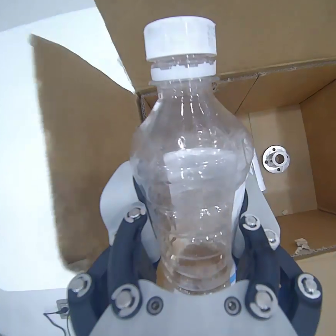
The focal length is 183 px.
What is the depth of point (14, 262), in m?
0.375
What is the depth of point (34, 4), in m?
0.377
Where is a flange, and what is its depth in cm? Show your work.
Pixel: (276, 159)
Edge pixels: (275, 145), (275, 173)
Span in pixels = 173 - 145 = 28 px
Actual span: about 5.7 cm
Distance = focal length * actual span / span in pixels = 183 * 5.7 / 28 = 37.3 cm
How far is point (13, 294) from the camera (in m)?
0.967
